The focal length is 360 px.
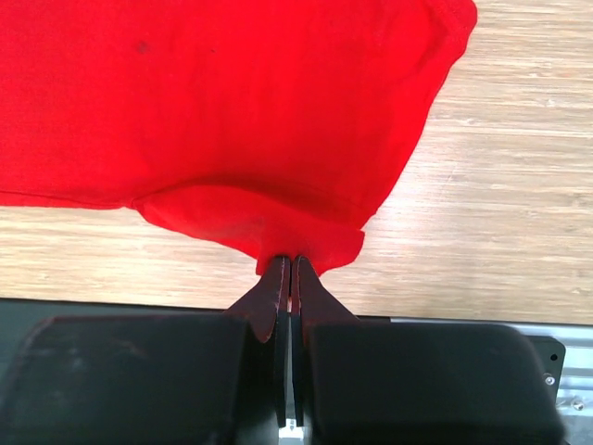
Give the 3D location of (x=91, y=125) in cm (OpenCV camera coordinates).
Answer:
(-16.9, -7.9, 29.5)

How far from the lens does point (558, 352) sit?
320mm

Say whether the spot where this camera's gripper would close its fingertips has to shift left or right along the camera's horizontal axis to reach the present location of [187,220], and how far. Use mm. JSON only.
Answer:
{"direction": "left", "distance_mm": 84}

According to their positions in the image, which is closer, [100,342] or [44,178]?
[100,342]

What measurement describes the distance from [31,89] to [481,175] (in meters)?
0.373

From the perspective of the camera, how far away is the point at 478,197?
0.304m

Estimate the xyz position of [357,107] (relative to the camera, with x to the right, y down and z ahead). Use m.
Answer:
(0.047, -0.091, 0.287)

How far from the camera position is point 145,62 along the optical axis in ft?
0.932

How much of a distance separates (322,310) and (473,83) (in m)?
0.271

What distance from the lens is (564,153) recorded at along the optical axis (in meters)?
0.295

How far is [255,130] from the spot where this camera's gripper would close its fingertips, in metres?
0.174

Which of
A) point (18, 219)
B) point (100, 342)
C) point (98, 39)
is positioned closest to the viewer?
point (100, 342)

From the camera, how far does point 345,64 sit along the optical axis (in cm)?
28.0

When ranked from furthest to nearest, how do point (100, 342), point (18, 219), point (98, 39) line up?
point (18, 219) → point (98, 39) → point (100, 342)

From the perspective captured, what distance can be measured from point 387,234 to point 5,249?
1.113 ft

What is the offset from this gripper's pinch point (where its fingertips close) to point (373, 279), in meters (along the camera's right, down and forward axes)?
(0.070, 0.033, 0.171)

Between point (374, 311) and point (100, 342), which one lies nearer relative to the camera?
point (100, 342)

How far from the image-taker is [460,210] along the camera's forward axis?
0.307 meters

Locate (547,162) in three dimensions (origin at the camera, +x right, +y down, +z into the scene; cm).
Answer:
(20.6, -4.9, 29.7)

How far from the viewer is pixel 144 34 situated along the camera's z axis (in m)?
0.280

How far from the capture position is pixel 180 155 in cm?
29.8

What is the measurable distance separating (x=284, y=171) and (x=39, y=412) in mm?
276

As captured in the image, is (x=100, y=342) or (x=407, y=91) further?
(x=407, y=91)

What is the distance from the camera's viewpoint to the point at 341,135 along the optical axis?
29.3cm

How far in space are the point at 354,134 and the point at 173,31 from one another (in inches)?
6.39

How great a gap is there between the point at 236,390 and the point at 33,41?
0.353 metres

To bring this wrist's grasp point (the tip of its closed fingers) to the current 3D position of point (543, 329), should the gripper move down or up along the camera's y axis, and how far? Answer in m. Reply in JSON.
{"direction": "down", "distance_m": 0.080}
